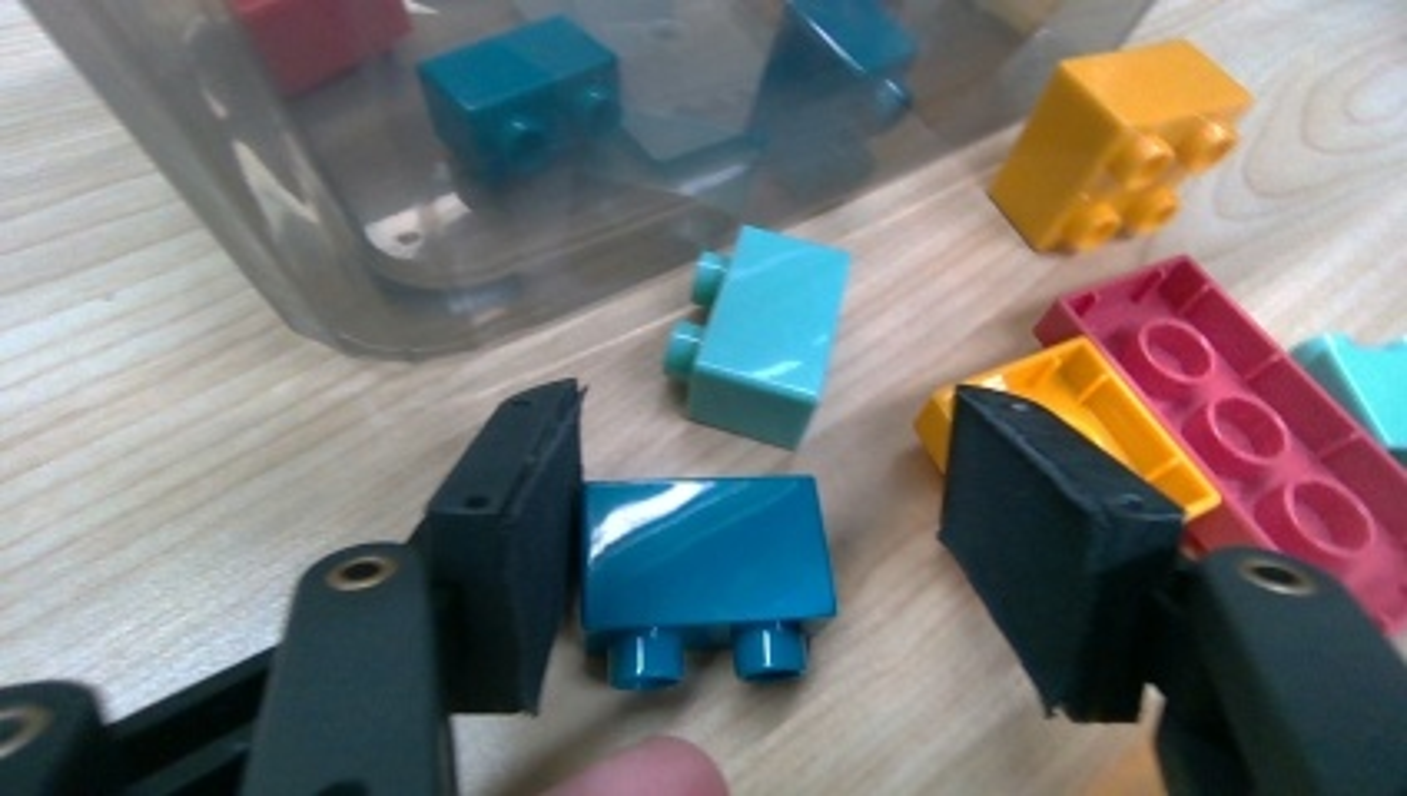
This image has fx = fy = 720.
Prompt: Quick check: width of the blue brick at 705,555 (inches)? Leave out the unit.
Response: 1.2

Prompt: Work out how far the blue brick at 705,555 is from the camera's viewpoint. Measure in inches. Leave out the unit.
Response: 3.7

